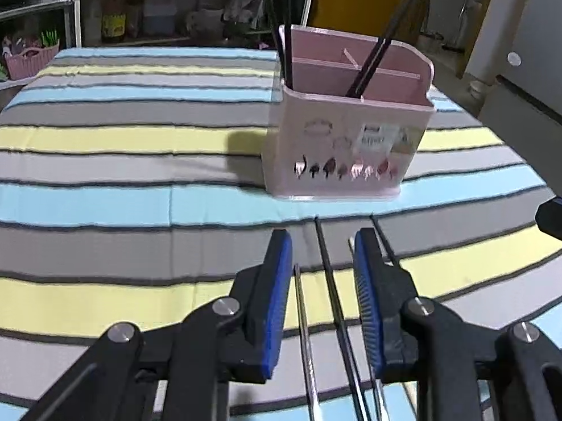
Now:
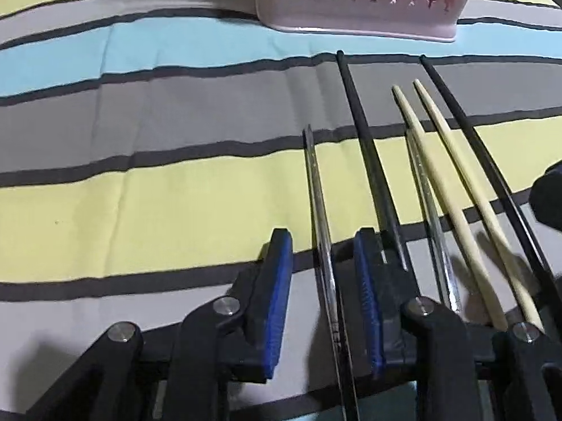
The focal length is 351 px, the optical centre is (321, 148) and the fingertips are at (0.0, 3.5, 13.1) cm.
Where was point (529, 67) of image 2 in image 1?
[453, 211]
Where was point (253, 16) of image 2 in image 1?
[263, 187]
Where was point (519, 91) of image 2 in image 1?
[440, 231]
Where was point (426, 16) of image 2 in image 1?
[376, 184]
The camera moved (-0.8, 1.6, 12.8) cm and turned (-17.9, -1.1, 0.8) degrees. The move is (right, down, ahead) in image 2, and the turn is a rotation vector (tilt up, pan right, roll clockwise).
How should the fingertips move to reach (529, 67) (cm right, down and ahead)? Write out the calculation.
In image 1: (453, 211)
Lens distortion: too large to triangulate
Depth by eye: about 23.6 cm
Right of the camera: about 16.5 cm
Down from the camera: about -6.4 cm
From the fingertips = (right, down, depth) - fingertips = (16.5, -6.4, 23.6) - (0.0, 3.5, 13.1) = (16.5, -9.9, 10.5) cm
Would the fingertips close on that exact spot? no
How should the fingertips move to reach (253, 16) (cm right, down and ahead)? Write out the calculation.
In image 1: (263, 187)
Lens distortion: too large to triangulate
Depth by eye: about 20.4 cm
Right of the camera: about -4.2 cm
Down from the camera: about -8.2 cm
From the fingertips = (right, down, depth) - fingertips = (-4.2, -8.2, 20.4) - (0.0, 3.5, 13.1) = (-4.2, -11.7, 7.3) cm
Would the fingertips close on that exact spot? no
